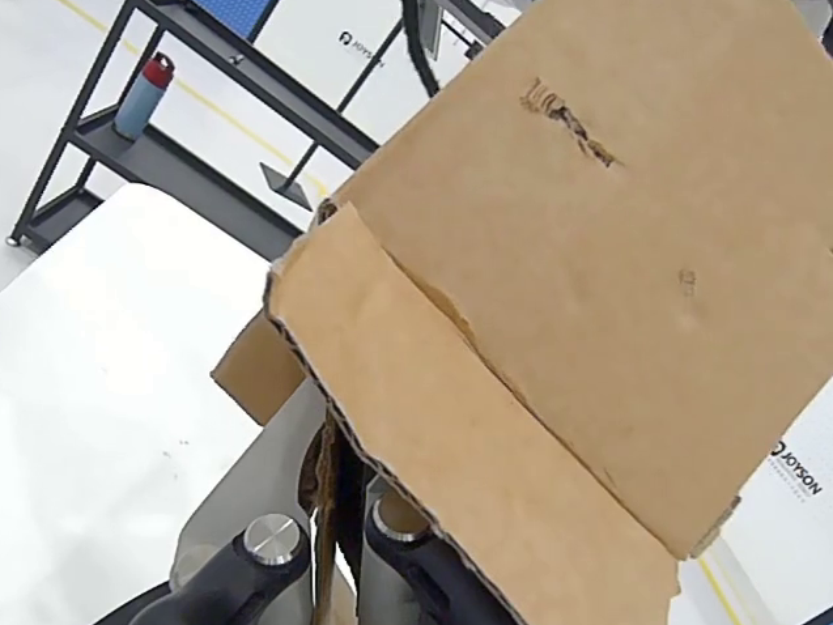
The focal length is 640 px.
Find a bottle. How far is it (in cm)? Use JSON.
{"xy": [152, 83], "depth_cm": 136.1}
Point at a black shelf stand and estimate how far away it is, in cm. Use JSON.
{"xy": [152, 158], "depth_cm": 138.7}
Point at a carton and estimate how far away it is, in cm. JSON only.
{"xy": [593, 279], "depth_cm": 10.3}
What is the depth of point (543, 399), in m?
0.102
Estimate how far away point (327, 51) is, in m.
3.228
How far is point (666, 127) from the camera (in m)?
0.103
